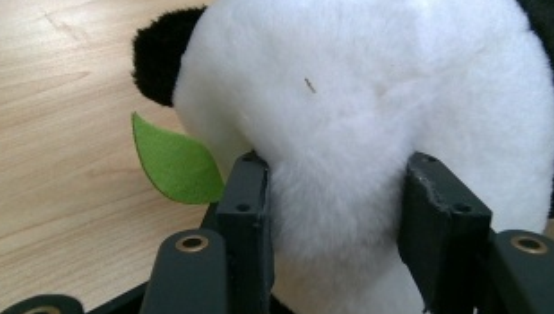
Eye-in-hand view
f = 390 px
Operator: At what distance from the camera does the surface at (467, 81) appear?
Options: 77.2 centimetres | 19.8 centimetres | 39.1 centimetres | 10.1 centimetres
Robot: 10.1 centimetres
Operator: What distance separates the surface at (467, 81) from the surface at (269, 232)?
Options: 13.6 centimetres | 6.5 centimetres
Robot: 6.5 centimetres
Operator: i need the depth for the surface at (269, 232)
Options: 14.7 centimetres | 8.8 centimetres | 24.5 centimetres | 41.0 centimetres
Robot: 8.8 centimetres
Operator: Range to the surface at (11, 225)?
Options: 9.3 centimetres | 5.8 centimetres | 23.7 centimetres | 14.9 centimetres
Robot: 14.9 centimetres
